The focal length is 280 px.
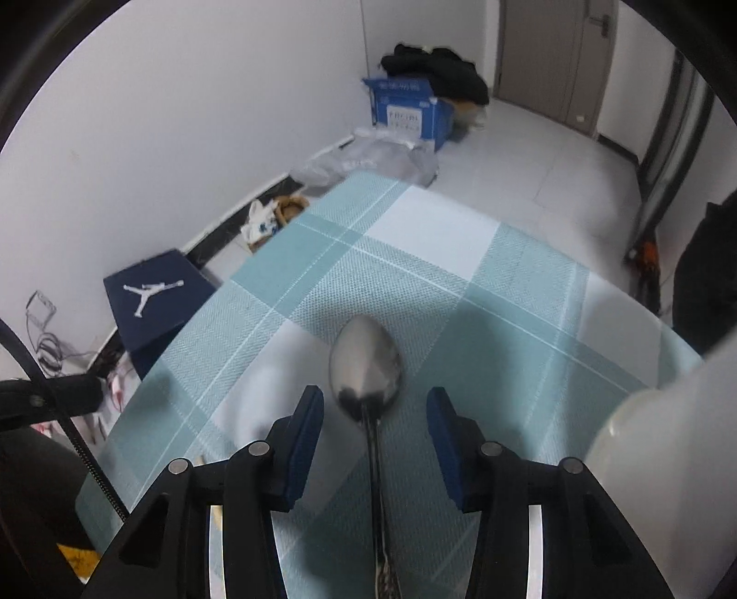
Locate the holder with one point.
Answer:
[668,434]

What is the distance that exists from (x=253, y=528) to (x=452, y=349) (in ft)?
0.373

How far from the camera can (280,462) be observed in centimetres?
7.2

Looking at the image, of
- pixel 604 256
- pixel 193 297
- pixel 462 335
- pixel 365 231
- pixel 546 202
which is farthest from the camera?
pixel 546 202

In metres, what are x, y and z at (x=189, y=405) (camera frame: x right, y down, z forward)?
(-0.102, 0.046, 0.126)

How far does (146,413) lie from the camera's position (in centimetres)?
12.3

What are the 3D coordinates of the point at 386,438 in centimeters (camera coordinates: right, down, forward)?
(0.5, 5.1, 11.6)

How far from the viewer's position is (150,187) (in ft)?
1.649

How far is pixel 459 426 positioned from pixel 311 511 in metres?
0.074

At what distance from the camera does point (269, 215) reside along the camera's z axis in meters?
0.676

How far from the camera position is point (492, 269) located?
0.512 feet

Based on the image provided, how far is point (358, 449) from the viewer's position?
4.52 inches

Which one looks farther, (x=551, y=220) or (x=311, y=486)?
(x=551, y=220)

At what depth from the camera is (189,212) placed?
2.117 ft

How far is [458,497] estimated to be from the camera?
0.217 feet

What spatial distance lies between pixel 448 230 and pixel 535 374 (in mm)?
103

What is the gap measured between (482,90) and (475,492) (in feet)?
4.600

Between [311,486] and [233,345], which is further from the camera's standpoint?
[233,345]

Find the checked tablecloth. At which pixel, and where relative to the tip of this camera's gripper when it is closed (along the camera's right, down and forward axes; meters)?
(428, 258), offset (0.030, -0.073, 0.034)

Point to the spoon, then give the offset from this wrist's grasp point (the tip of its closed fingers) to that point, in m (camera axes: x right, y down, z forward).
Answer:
(366, 368), offset (-0.005, -0.015, -0.005)
